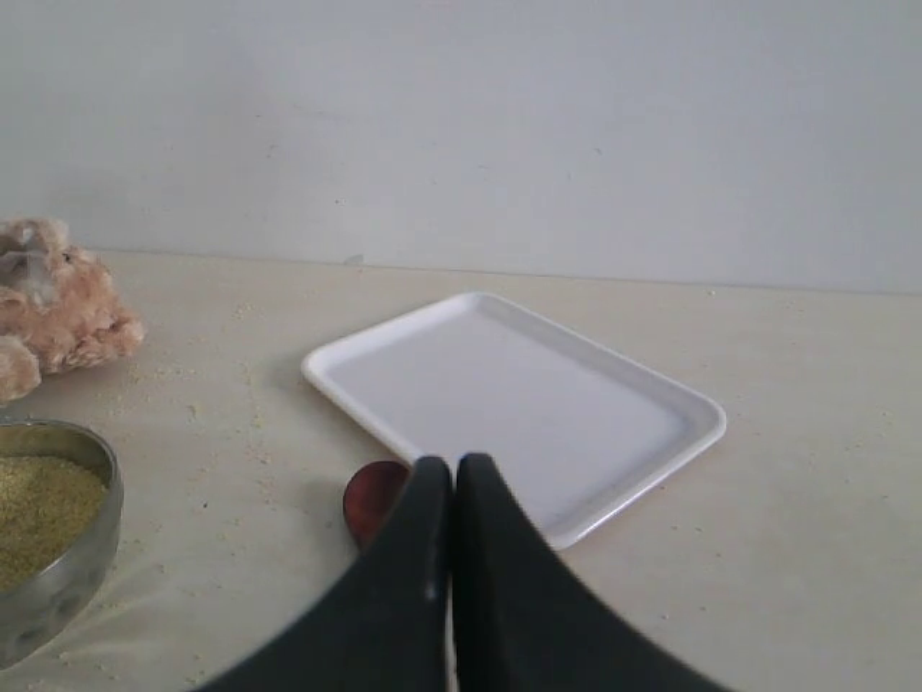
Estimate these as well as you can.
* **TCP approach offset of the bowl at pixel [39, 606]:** 13.9 cm
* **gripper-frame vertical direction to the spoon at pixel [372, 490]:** down
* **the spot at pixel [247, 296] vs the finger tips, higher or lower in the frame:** higher
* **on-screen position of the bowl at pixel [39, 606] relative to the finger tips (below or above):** below
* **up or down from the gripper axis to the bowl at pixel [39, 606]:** down
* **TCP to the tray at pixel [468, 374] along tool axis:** 38.1 cm
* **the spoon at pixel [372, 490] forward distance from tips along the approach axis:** 23.3 cm
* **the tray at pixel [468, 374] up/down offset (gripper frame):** down: 15.4 cm
